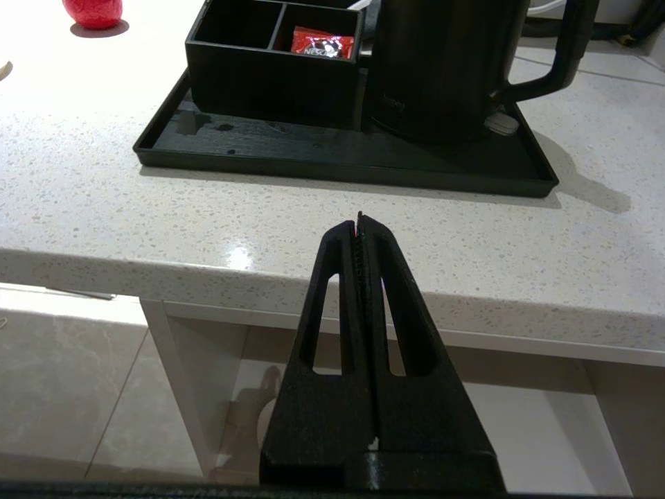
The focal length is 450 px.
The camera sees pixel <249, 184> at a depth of 34.5 centimeters.
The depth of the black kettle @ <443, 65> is 37.2 centimeters.
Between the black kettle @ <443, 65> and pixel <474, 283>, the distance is 19.4 centimeters.
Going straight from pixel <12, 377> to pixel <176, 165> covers 116.3 centimeters.
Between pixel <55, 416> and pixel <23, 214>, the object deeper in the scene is pixel <55, 416>.
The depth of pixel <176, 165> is 35.2 centimeters.
